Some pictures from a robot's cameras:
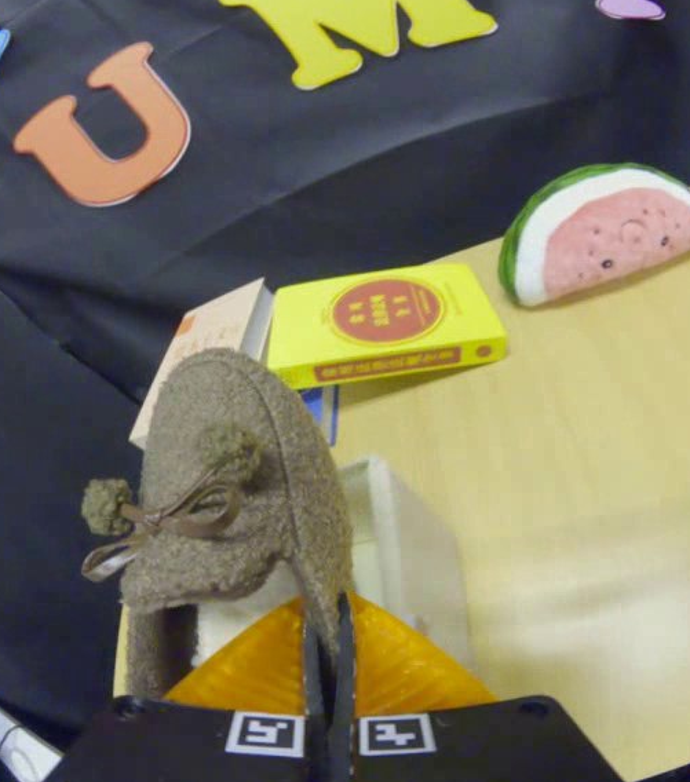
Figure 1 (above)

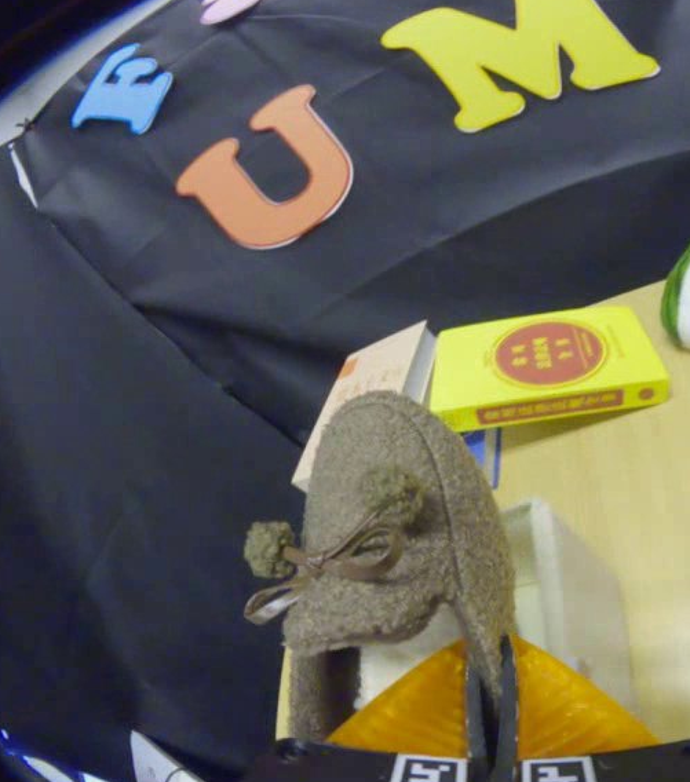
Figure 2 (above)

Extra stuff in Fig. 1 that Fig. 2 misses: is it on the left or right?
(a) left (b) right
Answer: b
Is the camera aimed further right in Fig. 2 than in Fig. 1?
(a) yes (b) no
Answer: b
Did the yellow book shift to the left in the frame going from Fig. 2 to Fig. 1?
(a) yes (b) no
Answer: a
